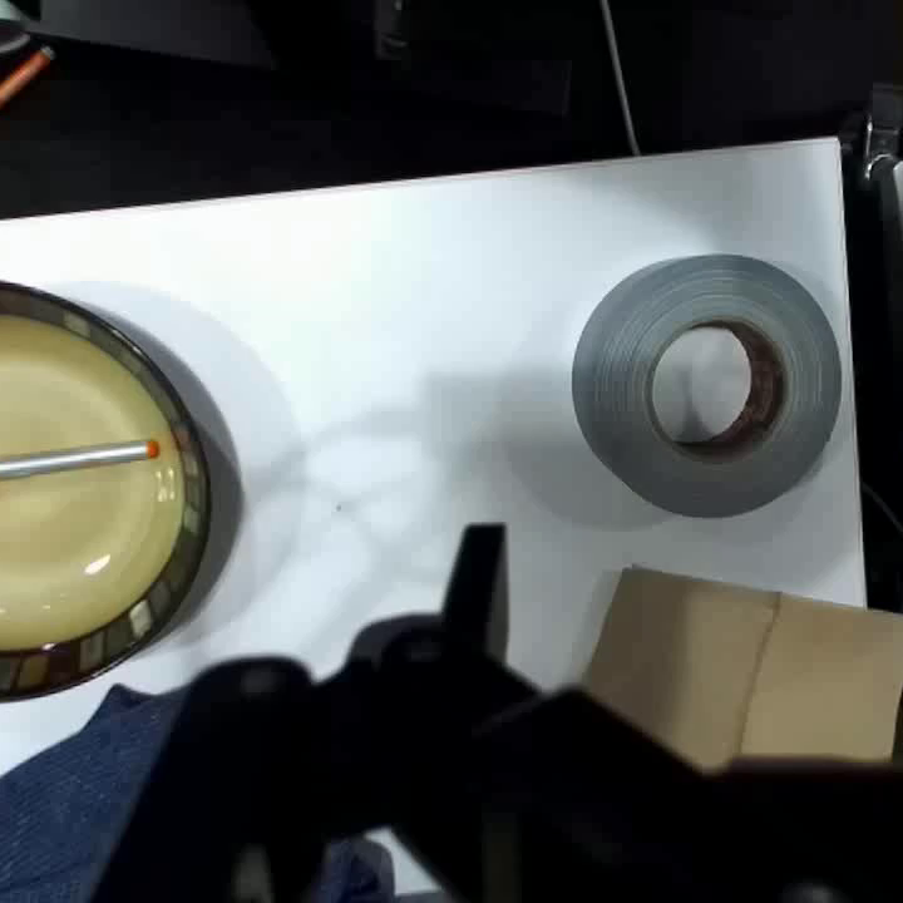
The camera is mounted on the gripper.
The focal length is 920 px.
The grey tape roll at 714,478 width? 15.9 cm
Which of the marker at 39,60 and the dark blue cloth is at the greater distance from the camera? The marker
